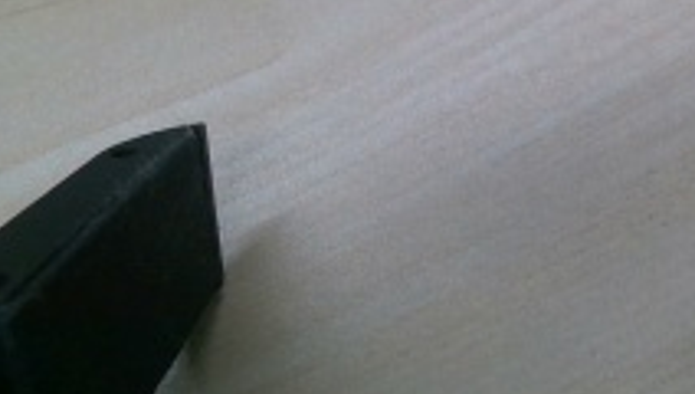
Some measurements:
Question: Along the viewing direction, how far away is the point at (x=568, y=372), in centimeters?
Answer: Around 9.3cm

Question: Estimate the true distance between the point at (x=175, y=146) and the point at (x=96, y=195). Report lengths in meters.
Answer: Around 0.011m

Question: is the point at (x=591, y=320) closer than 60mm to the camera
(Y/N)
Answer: N

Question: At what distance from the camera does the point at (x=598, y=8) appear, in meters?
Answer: Around 0.111m

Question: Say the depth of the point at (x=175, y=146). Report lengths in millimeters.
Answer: Around 84mm

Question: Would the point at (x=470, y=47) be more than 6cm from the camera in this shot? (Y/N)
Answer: Y

